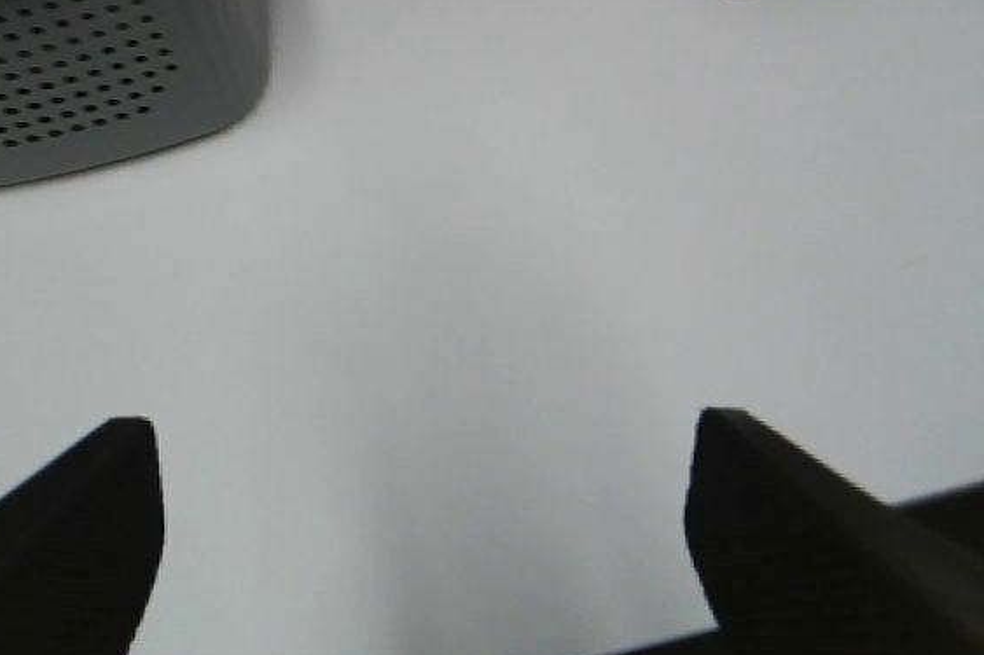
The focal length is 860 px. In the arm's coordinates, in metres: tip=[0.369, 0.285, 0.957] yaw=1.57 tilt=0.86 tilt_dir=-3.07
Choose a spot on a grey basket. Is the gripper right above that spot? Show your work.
Grey basket: pixel (107, 49)
Spot straight below the gripper: (457, 628)
Gap right in the image ≈ -0.144 m
Gap up in the image ≈ 0.223 m
Image right, in the arm's axes = (cos(yaw), sin(yaw)) = (cos(1.57), sin(1.57)) = (0.001, 1.000)
Image up, in the arm's axes = (-sin(yaw), cos(yaw)) = (-1.000, 0.001)
Move = gap right × image right + gap up × image up = -0.144 × (0.001, 1.000) + 0.223 × (-1.000, 0.001) = (-0.223, -0.144) m
Target = tip + move = (0.369, 0.285) + (-0.223, -0.144) = (0.146, 0.141) m
Distance to move = √((-0.223)² + (-0.144)²) = 0.265 m
Lined up (within 0.02 m)? 0.265 ≥ 0.02, so no
